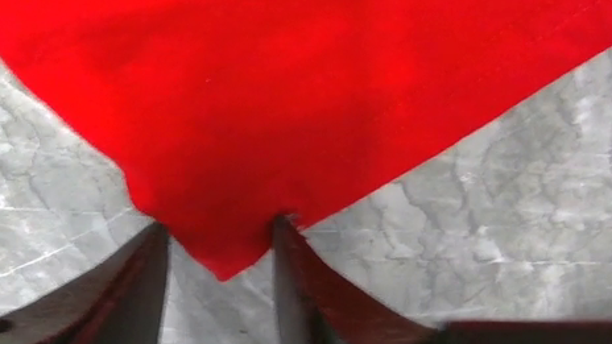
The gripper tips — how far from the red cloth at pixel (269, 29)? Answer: 6.0 cm
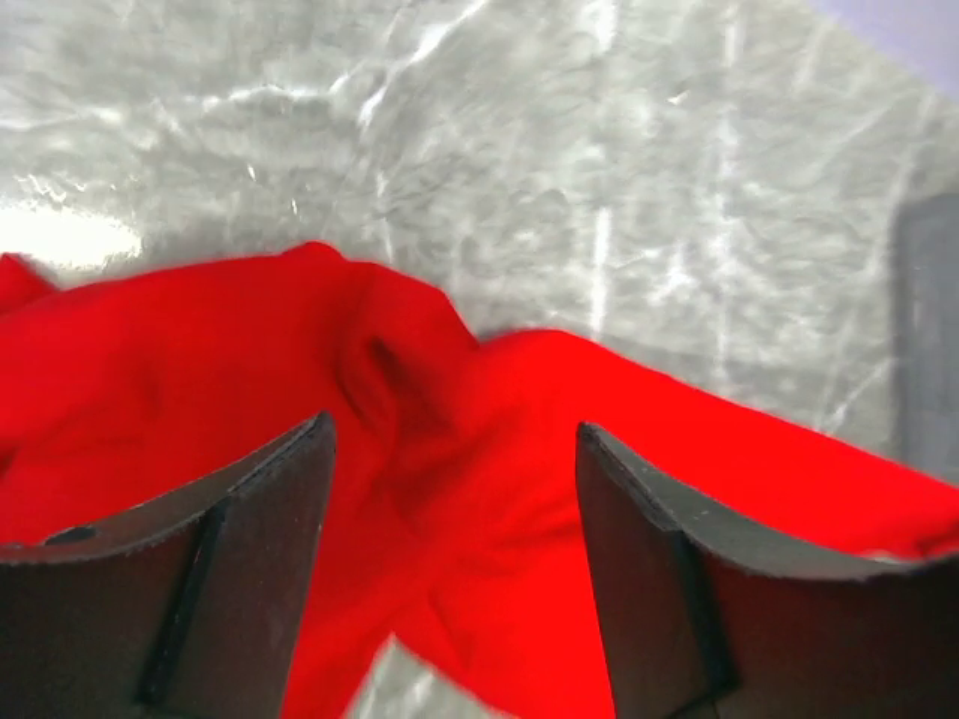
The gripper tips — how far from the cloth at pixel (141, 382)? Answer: 14.4 cm
